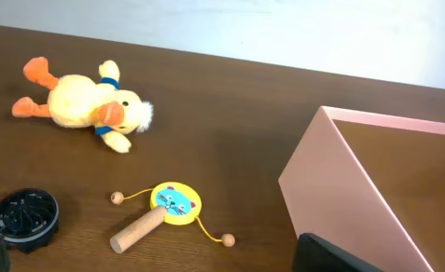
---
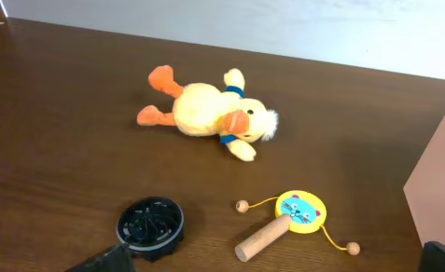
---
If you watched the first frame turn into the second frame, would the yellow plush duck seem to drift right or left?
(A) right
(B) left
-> A
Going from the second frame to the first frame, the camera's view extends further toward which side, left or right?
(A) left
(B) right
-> B
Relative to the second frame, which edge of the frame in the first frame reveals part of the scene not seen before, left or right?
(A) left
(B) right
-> B
